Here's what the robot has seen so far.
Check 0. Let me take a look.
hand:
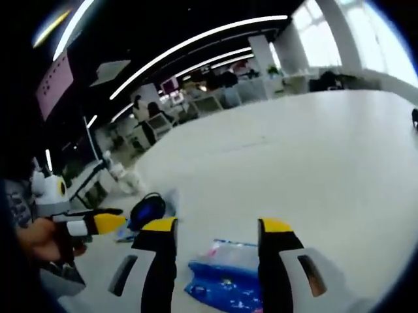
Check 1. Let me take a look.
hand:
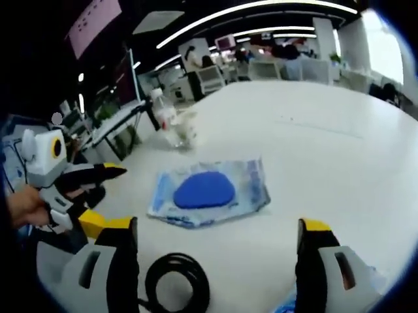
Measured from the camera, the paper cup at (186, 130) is 0.33 m away.
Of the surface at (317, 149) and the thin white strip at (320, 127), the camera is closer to the surface at (317, 149).
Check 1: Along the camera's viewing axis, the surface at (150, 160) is 0.39 m out.
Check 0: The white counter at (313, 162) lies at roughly 0.26 m from the camera.
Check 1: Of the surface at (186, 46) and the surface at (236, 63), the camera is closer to the surface at (236, 63).
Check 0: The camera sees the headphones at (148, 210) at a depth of 0.30 m.
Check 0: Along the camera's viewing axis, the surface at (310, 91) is 1.92 m out.
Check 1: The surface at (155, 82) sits 4.47 m from the camera.
